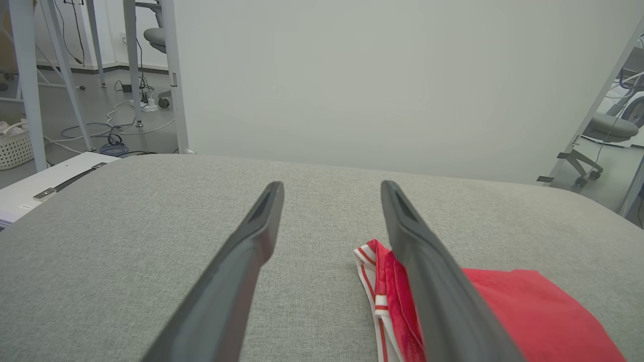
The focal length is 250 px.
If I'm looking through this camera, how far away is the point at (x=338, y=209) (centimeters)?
35.0 cm

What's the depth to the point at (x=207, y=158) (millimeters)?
468 mm

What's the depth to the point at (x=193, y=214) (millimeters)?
306 mm

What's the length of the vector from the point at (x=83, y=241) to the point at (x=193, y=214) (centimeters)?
11.3 cm

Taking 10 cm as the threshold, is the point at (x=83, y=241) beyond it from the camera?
yes

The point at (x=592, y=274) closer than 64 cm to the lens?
yes

